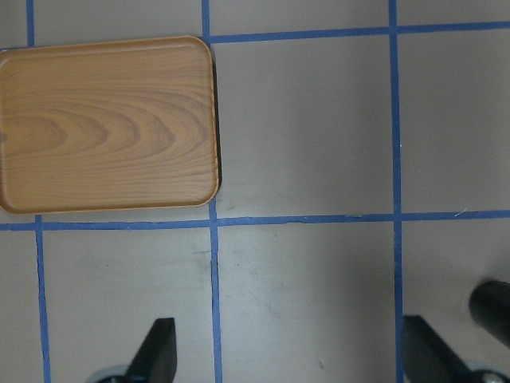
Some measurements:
approach-axis distance from the jaw tips to the tray at (x=108, y=123) ... 34.6 centimetres
